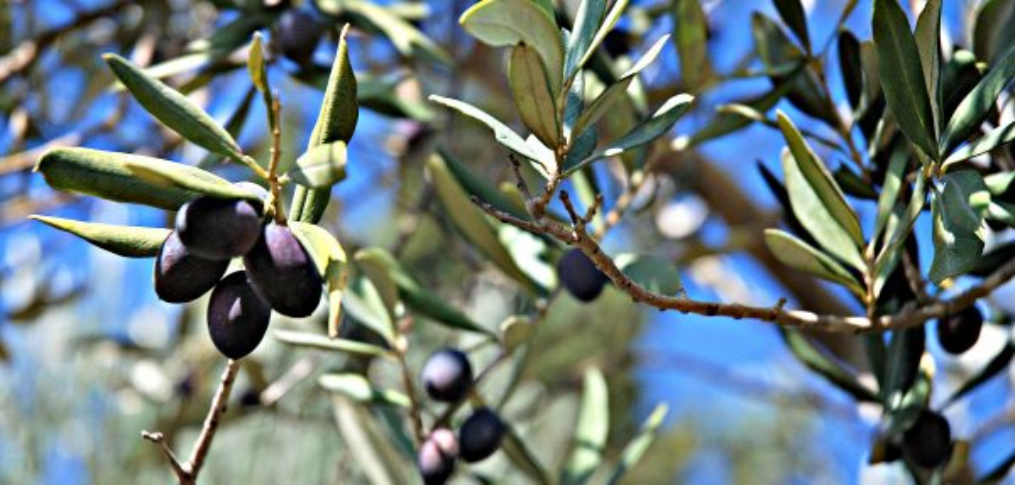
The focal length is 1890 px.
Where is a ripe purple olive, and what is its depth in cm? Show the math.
Position in the image: (283, 272)
Endpoints: (261, 232), (307, 315)
Size in pixels = √((307 − 261)² + (315 − 232)²) = 95 px
True size ≈ 2.1 cm
Distance = focal length × true size / size in pixels = 1890 × 2.1 / 95 = 41.8 cm
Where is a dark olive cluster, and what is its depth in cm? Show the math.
Position in the image: (239, 288)
Endpoints: (175, 228), (308, 315)
Size in pixels = √((308 − 175)² + (315 − 228)²) = 159 px
True size ≈ 3.6 cm
Distance = focal length × true size / size in pixels = 1890 × 3.6 / 159 = 42.8 cm
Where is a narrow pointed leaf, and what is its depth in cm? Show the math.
Position in the image: (132, 178)
Endpoints: (36, 166), (256, 196)
Size in pixels = √((256 − 36)² + (196 − 166)²) = 222 px
True size ≈ 4.9 cm
Distance = focal length × true size / size in pixels = 1890 × 4.9 / 222 = 41.7 cm
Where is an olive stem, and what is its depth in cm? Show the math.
Position in the image: (274, 163)
Endpoints: (274, 95), (278, 223)
Size in pixels = √((278 − 274)² + (223 − 95)²) = 128 px
True size ≈ 2.9 cm
Distance = focal length × true size / size in pixels = 1890 × 2.9 / 128 = 42.8 cm
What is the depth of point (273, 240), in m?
0.421
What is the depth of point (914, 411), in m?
0.548
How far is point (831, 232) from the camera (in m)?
0.529
